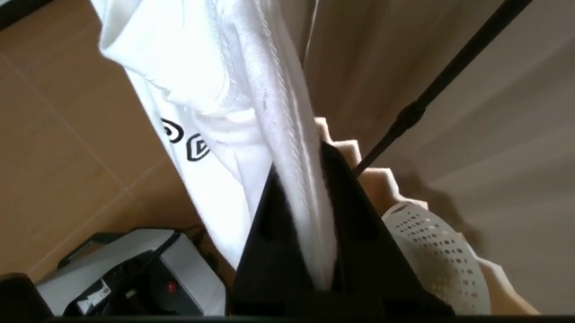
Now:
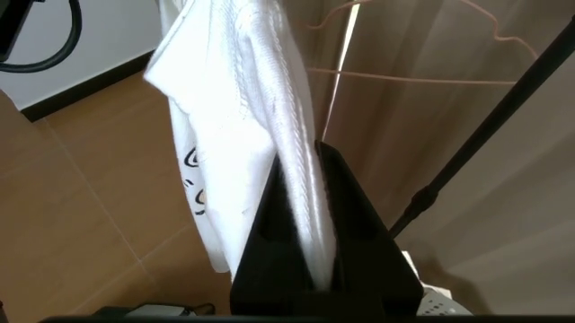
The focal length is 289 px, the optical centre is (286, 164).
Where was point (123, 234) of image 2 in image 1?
[105, 164]
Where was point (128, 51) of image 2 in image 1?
out of view
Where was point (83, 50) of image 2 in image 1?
out of view
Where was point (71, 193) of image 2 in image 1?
[41, 124]
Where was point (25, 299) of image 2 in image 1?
[18, 230]
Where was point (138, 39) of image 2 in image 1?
out of view
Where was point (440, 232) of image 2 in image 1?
[424, 149]
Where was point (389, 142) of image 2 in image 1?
[377, 55]
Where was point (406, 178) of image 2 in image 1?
[393, 94]
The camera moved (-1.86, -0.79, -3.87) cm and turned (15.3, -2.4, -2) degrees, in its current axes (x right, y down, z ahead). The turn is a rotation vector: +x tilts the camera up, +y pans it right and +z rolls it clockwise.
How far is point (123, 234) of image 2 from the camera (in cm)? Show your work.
Same point in image 1: (105, 164)
Lens distortion: small
With the camera's turn undone = (105, 164) rotated by (-15.3, 2.4, 2) degrees = (115, 236)
Shift in x = 115 − 123 = -8 px, too small to triangulate
Depth ≈ 127.9 cm
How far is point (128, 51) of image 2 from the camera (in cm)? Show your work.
Same point in image 1: out of view, so can't triangulate
Depth ≈ 178.2 cm
